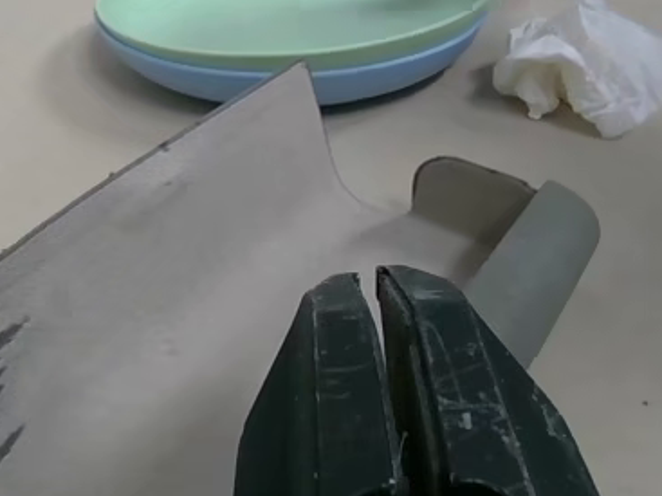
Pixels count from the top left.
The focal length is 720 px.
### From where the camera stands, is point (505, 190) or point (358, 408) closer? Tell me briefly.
Point (358, 408), by the look of it.

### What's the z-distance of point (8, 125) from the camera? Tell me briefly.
28.3 centimetres or so.

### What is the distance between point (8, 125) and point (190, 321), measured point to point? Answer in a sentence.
I'd say 15.7 centimetres.

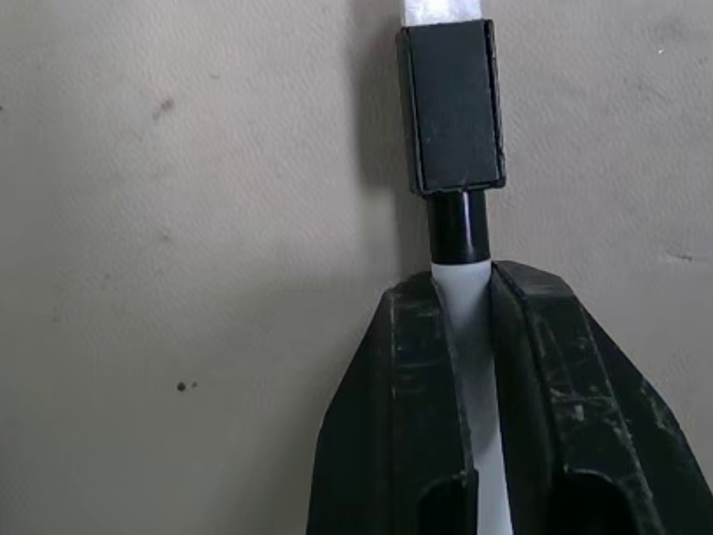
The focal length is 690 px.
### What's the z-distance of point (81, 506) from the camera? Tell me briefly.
11.9 centimetres or so.

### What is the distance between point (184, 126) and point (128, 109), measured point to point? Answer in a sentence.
I'd say 0.9 centimetres.

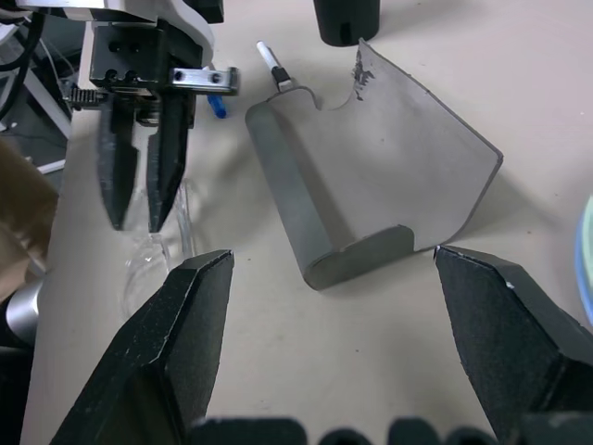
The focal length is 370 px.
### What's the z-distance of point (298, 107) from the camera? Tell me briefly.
27.0 centimetres or so.

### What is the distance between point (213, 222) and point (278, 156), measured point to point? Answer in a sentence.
I'd say 5.6 centimetres.

